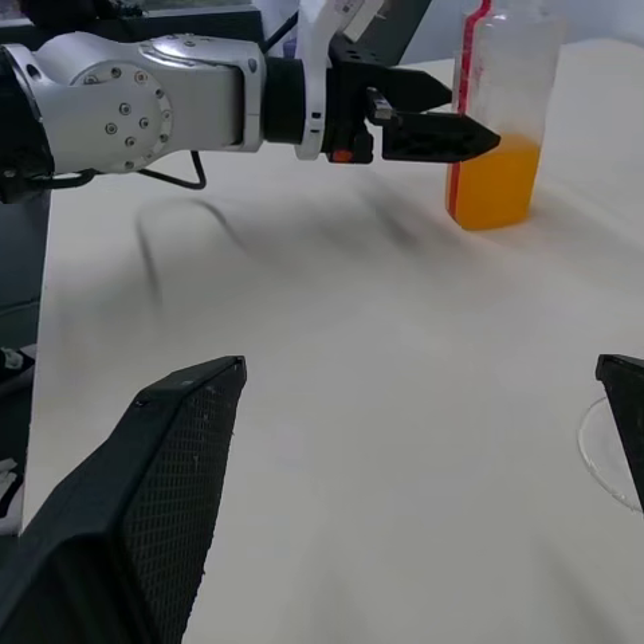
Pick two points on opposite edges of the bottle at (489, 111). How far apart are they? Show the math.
Actual span ≈ 5.9 cm
Endpoints: (454, 105), (544, 122)
Span in the image = √((544 − 454)² + (122 − 105)²) = 92 px
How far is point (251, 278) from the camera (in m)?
0.334
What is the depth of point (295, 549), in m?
0.201
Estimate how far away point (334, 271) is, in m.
0.339
